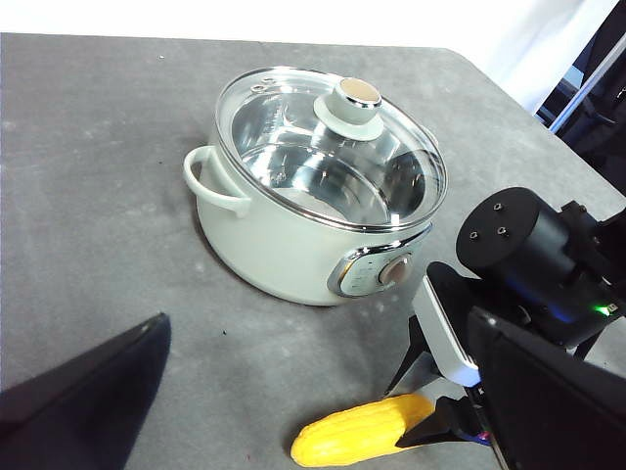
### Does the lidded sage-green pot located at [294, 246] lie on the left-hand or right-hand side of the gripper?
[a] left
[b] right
a

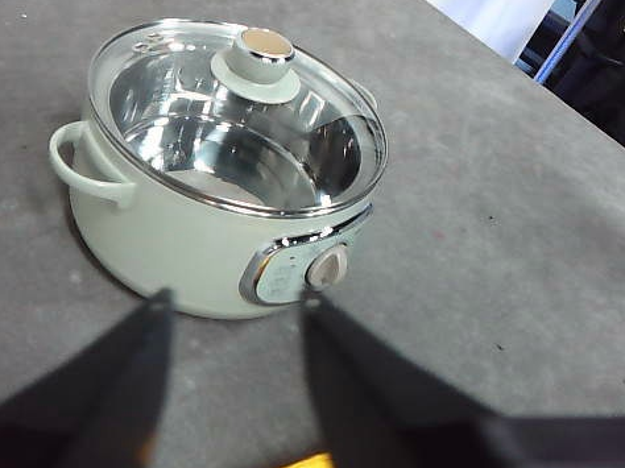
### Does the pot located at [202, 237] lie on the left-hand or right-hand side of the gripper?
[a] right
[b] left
b

